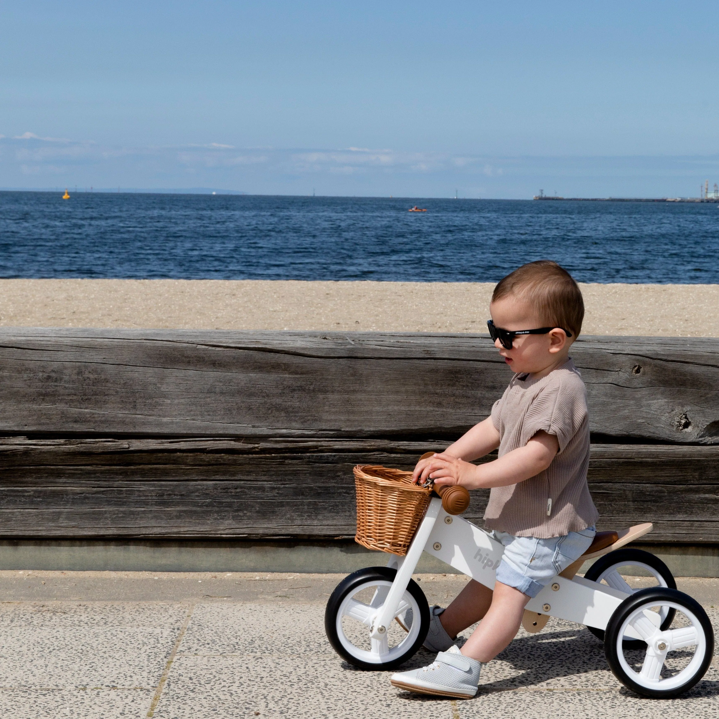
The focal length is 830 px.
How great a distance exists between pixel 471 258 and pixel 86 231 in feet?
111

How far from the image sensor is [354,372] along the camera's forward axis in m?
3.08

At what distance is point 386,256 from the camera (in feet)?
127

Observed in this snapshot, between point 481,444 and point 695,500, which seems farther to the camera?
point 695,500

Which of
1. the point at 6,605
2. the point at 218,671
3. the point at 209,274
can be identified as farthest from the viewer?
the point at 209,274

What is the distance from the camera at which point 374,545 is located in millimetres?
2383

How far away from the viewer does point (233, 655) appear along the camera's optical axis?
2.59 metres

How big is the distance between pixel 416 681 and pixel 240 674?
21.3 inches

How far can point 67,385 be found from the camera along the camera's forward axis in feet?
10.0

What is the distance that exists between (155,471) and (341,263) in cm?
3005

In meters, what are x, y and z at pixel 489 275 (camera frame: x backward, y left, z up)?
(-27.53, -4.31, 2.79)

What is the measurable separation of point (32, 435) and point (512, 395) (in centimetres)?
180

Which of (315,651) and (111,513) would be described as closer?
(315,651)

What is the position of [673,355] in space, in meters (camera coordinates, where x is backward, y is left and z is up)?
(-3.07, -1.16, 0.01)

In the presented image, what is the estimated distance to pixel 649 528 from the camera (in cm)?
246

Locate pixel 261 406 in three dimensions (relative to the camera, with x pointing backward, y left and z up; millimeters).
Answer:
(-3080, 362, -173)

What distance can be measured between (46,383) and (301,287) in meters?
12.9

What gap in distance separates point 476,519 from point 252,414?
94 centimetres

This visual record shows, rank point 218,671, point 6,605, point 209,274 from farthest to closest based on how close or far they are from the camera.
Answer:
point 209,274, point 6,605, point 218,671

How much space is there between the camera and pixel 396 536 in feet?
7.78

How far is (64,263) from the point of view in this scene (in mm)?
31453

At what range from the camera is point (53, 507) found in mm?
3146

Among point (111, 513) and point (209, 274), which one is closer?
point (111, 513)
